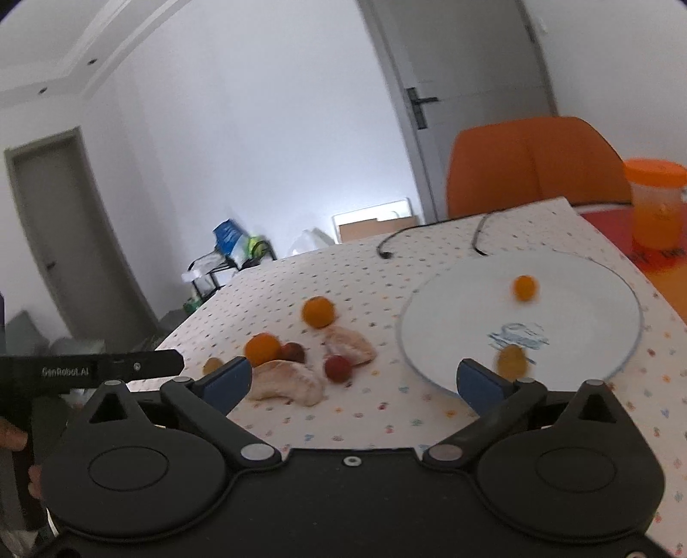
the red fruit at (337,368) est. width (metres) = 0.025
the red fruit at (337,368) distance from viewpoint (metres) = 0.275
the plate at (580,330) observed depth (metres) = 0.219
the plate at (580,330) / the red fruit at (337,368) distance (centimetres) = 21.6
